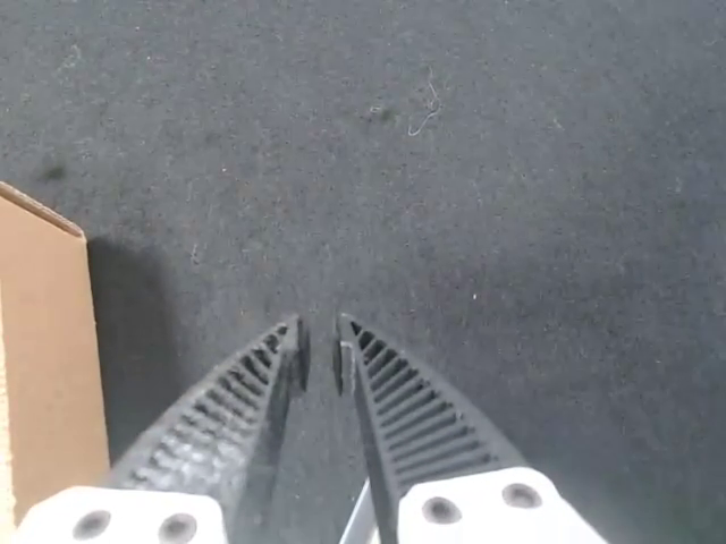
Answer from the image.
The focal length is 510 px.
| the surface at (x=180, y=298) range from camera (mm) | 193 |
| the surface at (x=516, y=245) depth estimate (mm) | 181 |
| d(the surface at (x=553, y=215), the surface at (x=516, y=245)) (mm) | 17 |
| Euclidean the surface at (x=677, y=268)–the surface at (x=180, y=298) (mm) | 175 |
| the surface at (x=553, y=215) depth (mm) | 182 |
